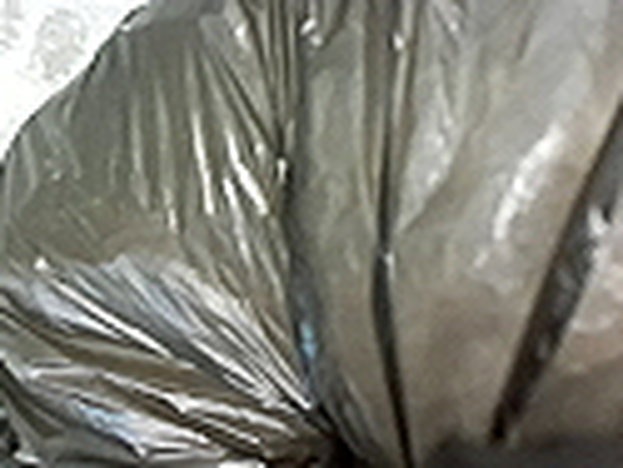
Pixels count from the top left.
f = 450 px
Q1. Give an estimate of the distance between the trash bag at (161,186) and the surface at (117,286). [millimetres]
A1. 35

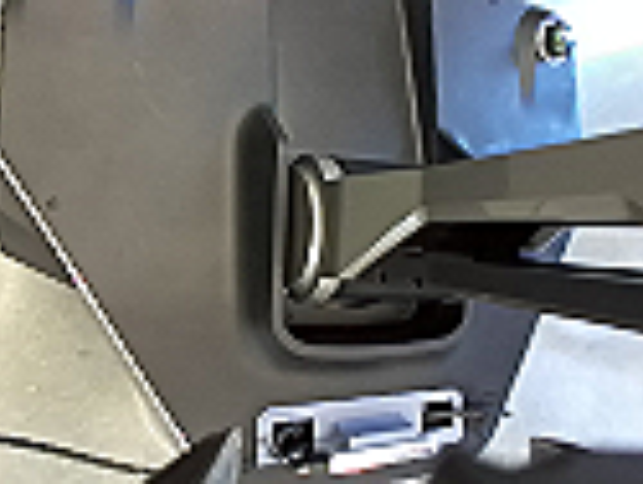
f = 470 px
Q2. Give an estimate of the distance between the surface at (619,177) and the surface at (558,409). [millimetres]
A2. 1075

